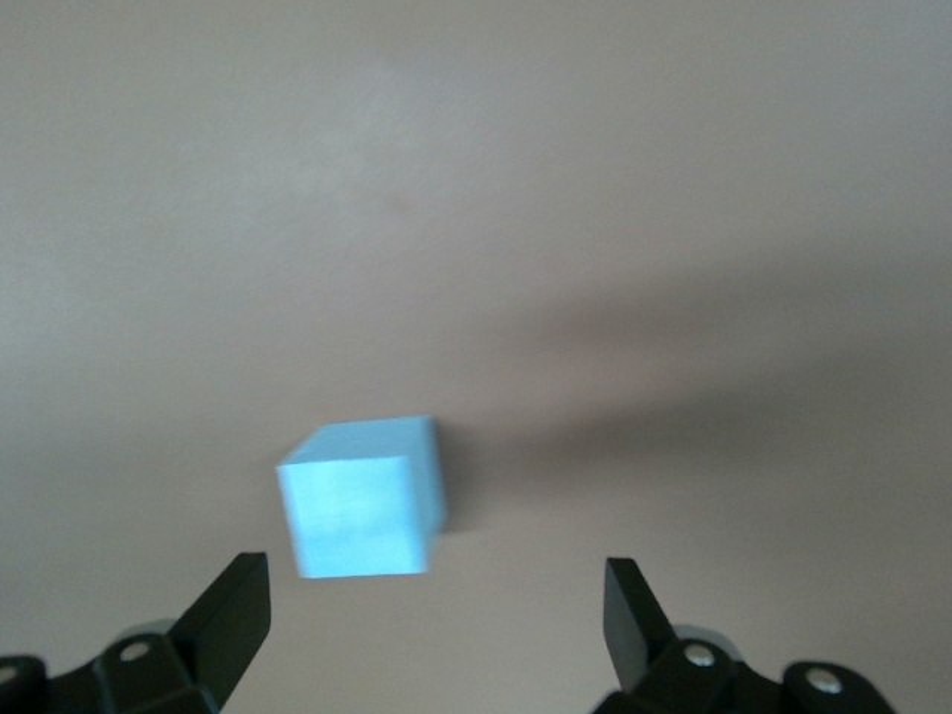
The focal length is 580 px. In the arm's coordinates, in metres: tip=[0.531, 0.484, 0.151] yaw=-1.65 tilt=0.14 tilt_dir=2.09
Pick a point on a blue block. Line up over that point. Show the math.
Blue block: pixel (362, 484)
Where the gripper would land: (490, 414)
Error right in the picture ≈ -0.054 m
Error up in the picture ≈ -0.016 m
Picture right, in the arm's axes = (cos(yaw), sin(yaw)) = (cos(-1.65), sin(-1.65)) = (-0.079, -0.997)
Picture up, in the arm's axes = (-sin(yaw), cos(yaw)) = (0.997, -0.079)
Move = error right · picture right + error up · picture up = -0.054 · (-0.079, -0.997) + (-0.016) · (0.997, -0.079) = (-0.012, 0.055) m
Goal = tip + move = (0.531, 0.484) + (-0.012, 0.055) = (0.519, 0.539) m
Distance to move = √((-0.012)² + 0.055²) = 0.056 m
Already lined up (within 0.02 m)? 0.056 ≥ 0.02, so no
